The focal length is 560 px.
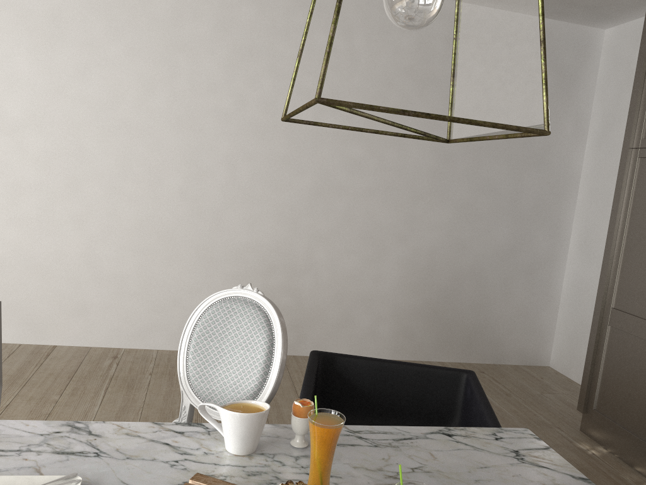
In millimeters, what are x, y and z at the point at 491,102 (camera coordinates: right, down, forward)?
(256, -213, 851)

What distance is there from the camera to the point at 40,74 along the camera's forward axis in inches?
124

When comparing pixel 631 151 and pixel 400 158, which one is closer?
pixel 631 151

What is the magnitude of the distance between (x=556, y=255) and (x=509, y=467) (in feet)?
9.80

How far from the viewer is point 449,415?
6.17 ft

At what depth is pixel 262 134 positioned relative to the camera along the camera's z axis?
3.43m

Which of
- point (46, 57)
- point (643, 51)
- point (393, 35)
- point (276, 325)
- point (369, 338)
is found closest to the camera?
point (276, 325)

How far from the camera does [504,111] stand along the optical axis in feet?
2.67

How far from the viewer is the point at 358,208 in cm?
362

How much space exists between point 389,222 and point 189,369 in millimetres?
2212

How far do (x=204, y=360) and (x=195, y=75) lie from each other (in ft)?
7.02

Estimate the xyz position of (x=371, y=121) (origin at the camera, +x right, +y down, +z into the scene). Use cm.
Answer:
(31, -77, 355)

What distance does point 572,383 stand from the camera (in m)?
3.74

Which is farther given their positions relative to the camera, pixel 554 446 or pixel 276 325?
pixel 554 446

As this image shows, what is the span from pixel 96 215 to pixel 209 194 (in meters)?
0.67

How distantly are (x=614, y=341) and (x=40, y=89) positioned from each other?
3.35 m

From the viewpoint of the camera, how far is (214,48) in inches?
130

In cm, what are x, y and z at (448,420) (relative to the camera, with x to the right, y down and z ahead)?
(42, 60, 188)

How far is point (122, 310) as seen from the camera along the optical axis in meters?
3.41

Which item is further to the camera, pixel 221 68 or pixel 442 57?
pixel 442 57

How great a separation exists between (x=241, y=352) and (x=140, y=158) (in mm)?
2032

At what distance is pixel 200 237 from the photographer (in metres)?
3.44

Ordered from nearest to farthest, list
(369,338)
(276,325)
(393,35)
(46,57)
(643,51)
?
(276,325), (643,51), (46,57), (393,35), (369,338)
